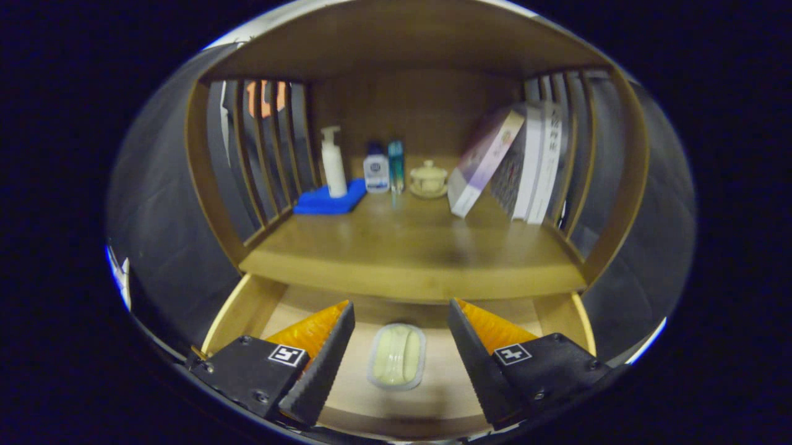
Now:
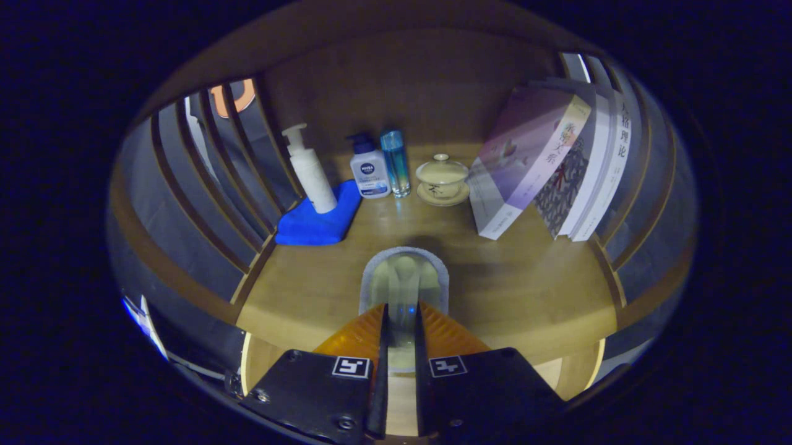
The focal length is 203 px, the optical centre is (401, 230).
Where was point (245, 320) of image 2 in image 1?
[250, 261]
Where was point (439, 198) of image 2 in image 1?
[425, 191]
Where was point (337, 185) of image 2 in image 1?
[350, 180]
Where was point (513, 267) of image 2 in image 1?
[475, 231]
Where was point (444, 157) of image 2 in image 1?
[431, 163]
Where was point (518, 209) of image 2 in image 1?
[477, 190]
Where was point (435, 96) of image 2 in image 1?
[429, 121]
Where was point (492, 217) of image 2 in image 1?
[459, 197]
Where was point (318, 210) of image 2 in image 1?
[331, 194]
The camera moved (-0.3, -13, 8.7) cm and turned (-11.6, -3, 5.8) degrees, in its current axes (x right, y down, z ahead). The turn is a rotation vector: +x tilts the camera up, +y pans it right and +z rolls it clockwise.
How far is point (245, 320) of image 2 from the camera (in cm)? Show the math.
In image 1: (250, 261)
Lens distortion: too large to triangulate
Estimated depth ≈ 20.6 cm
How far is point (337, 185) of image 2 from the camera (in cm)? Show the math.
In image 1: (350, 180)
Lens distortion: too large to triangulate
Estimated depth ≈ 39.5 cm
